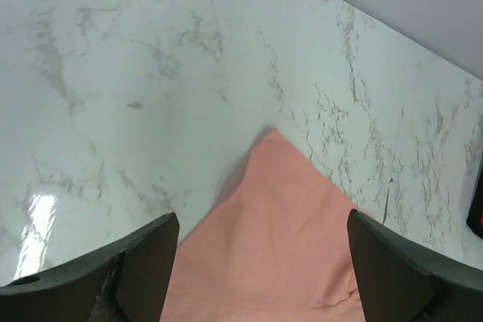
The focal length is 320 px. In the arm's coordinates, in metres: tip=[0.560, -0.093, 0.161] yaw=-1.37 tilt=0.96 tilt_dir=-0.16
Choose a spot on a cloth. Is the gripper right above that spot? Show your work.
Cloth: pixel (263, 301)
Going straight down, the gripper lands at: (190, 201)
Error right in the image ≈ 0.073 m
Error up in the image ≈ -0.103 m
Image right, in the arm's axes = (cos(yaw), sin(yaw)) = (cos(-1.37), sin(-1.37)) = (0.199, -0.980)
Image up, in the arm's axes = (-sin(yaw), cos(yaw)) = (0.980, 0.199)
Move = error right · image right + error up · image up = 0.073 · (0.199, -0.980) + (-0.103) · (0.980, 0.199) = (-0.086, -0.092) m
Goal = tip + move = (0.560, -0.093) + (-0.086, -0.092) = (0.474, -0.185) m
Length of the move = √((-0.086)² + (-0.092)²) = 0.126 m
Lined up (within 0.02 m)? 0.126 ≥ 0.02, so no
